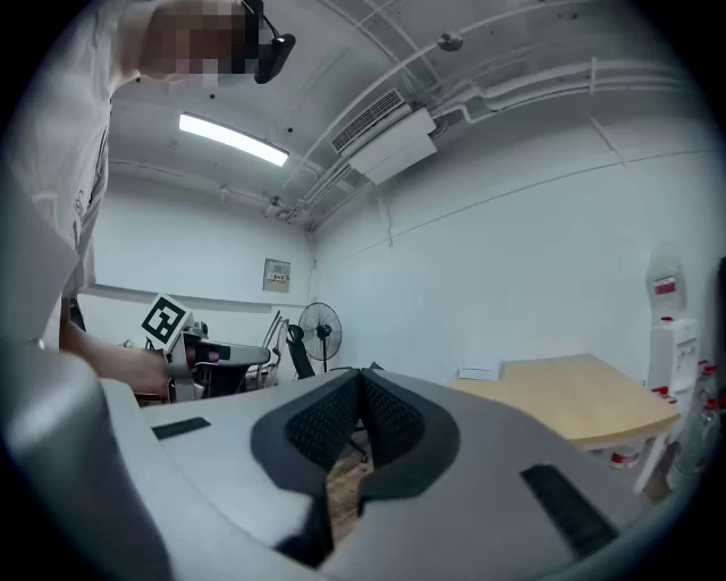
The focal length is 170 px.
Measured from the camera, the spot at pixel (x=298, y=222) is 311 cm away.
The distance from the camera to the spot at pixel (x=453, y=140) comes out to 149 cm.
The distance from the camera to the spot at pixel (x=394, y=321) comes out to 183 cm.
Along the camera's viewing axis, the spot at pixel (x=494, y=209) is 121 cm out.
The spot at pixel (x=245, y=176) appears at a camera distance of 196 cm.
From where the picture was taken, the spot at pixel (x=467, y=388) is about 73 cm away.
In the real scene, the spot at pixel (x=245, y=176) and the spot at pixel (x=298, y=222) are separated by 130 cm, point to point.
